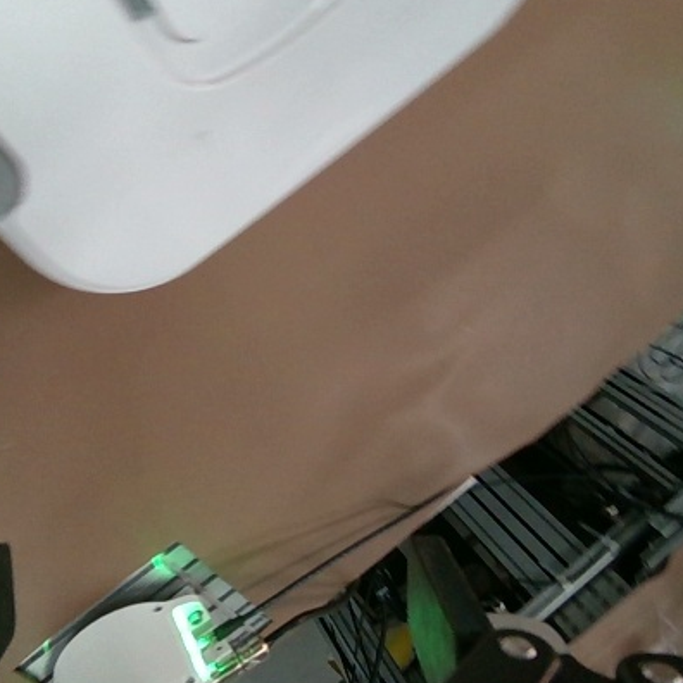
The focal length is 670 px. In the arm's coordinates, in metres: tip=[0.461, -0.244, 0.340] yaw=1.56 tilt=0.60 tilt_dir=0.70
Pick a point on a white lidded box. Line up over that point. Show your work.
White lidded box: at (218, 137)
Where the gripper would land: (67, 245)
Gap right in the picture: about 0.081 m
Gap up in the picture: about 0.040 m
Picture right, in the arm's axes = (cos(yaw), sin(yaw)) = (cos(1.56), sin(1.56)) = (0.011, 1.000)
Picture up, in the arm's axes = (-sin(yaw), cos(yaw)) = (-1.000, 0.011)
Move = gap right * picture right + gap up * picture up = 0.081 * (0.011, 1.000) + 0.040 * (-1.000, 0.011) = (-0.039, 0.081) m
Target = tip + move = (0.461, -0.244) + (-0.039, 0.081) = (0.422, -0.163) m
Length of the move = sqrt((-0.039)^2 + 0.081^2) = 0.090 m
Lined up already (within 0.02 m)? 0.090 >= 0.02, so no
